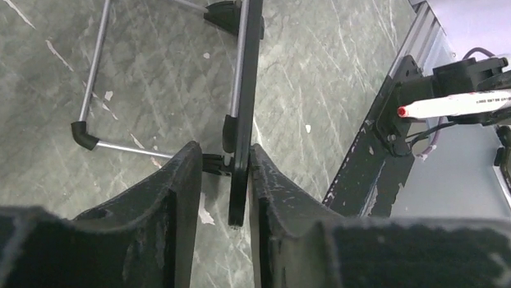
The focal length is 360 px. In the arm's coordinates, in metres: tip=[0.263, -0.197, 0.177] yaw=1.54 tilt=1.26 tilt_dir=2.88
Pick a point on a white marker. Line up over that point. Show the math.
White marker: pixel (482, 101)
Spot straight below the gripper: (104, 179)
Offset right in the image ≈ 0.101 m
Offset up in the image ≈ 0.026 m
Image right, in the arm's axes = (cos(yaw), sin(yaw)) = (cos(1.54), sin(1.54)) = (0.031, 1.000)
Image up, in the arm's axes = (-sin(yaw), cos(yaw)) = (-1.000, 0.031)
Move = offset right × image right + offset up × image up = 0.101 × (0.031, 1.000) + 0.026 × (-1.000, 0.031) = (-0.023, 0.102) m
Goal = tip + move = (0.263, -0.197) + (-0.023, 0.102) = (0.240, -0.095) m
Length of the move = √((-0.023)² + 0.102²) = 0.105 m
Already lined up (within 0.02 m)? 0.105 ≥ 0.02, so no
